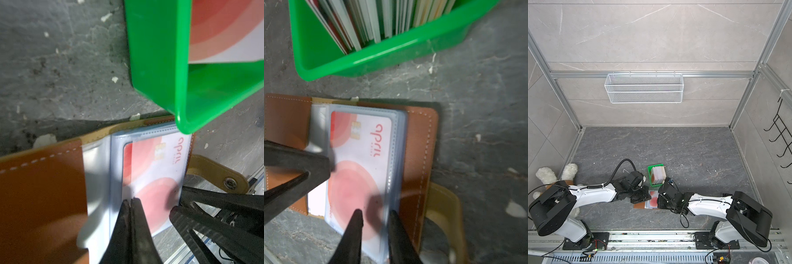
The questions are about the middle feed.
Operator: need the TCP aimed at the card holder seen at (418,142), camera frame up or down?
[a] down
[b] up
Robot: b
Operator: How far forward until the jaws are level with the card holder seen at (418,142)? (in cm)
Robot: 1.5 centimeters
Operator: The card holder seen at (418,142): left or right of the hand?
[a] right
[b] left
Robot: a
